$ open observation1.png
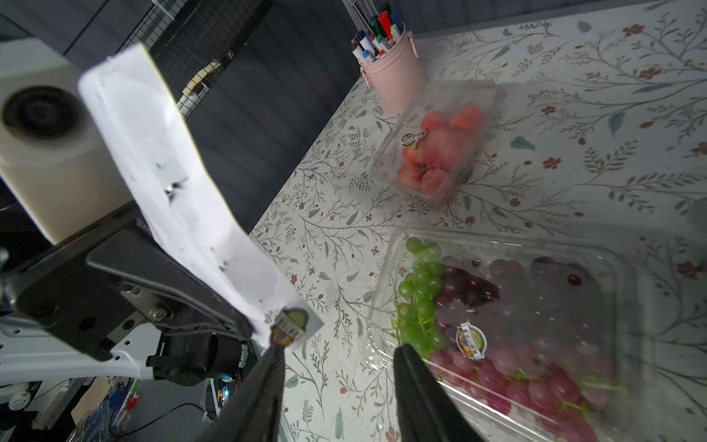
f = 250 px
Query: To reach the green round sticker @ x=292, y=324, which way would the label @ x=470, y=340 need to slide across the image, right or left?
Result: Left
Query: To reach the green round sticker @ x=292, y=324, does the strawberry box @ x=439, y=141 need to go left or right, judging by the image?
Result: Left
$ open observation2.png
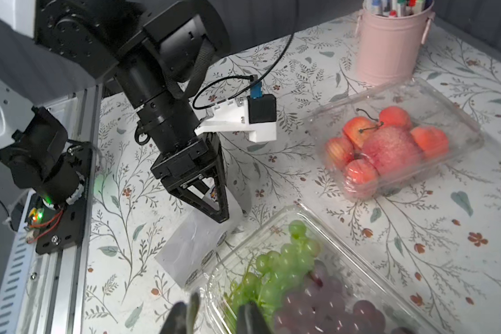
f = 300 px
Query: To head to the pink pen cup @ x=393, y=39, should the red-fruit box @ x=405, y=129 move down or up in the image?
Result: Up
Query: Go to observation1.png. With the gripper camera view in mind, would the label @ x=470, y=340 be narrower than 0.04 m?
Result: Yes
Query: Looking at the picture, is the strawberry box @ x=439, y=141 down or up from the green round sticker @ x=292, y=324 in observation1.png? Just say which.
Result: Up
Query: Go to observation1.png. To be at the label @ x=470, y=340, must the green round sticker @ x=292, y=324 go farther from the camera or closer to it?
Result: Farther
